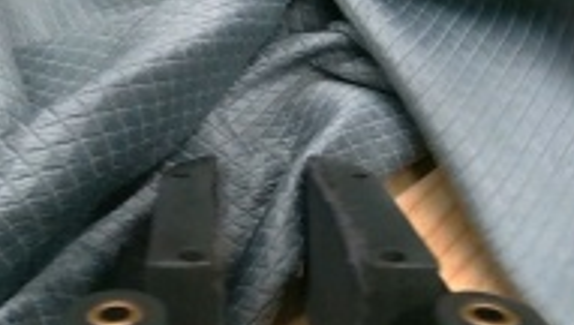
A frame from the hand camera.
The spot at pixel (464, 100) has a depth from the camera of 11.0 centimeters.
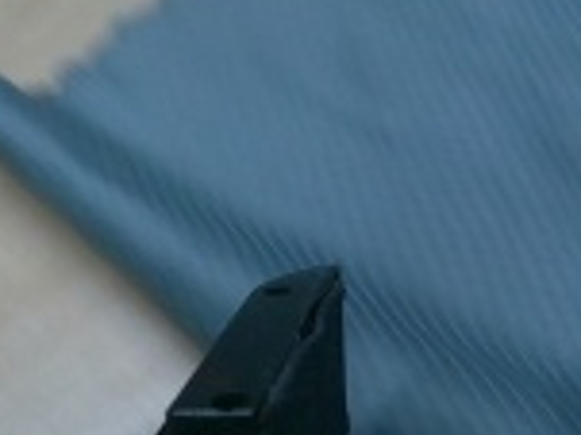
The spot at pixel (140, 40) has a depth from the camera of 17.9 centimeters.
